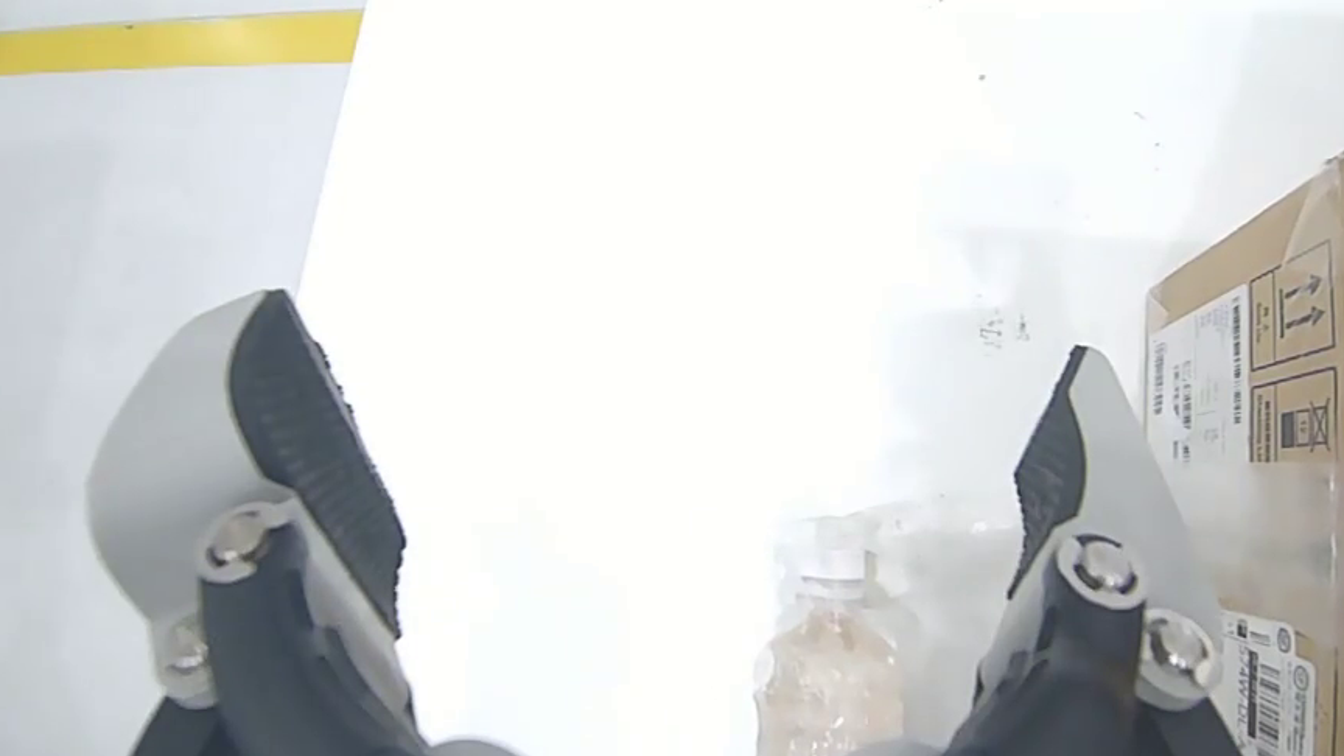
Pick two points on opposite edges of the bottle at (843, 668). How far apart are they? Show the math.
Physical span ≈ 6.2 cm
Opposite edges: (759, 668), (899, 668)
Span in the image = 899 - 759 = 140 px
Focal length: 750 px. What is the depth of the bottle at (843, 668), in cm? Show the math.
Depth = focal length · physical span / span in the image = 750 · 6.2 / 140 = 33.2 cm
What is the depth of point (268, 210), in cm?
121.8
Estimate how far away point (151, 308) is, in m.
1.22
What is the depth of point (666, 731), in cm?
35.9
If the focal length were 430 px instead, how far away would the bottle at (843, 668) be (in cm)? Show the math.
Depth = focal length · physical span / span in the image = 430 · 6.2 / 140 = 19.0 cm
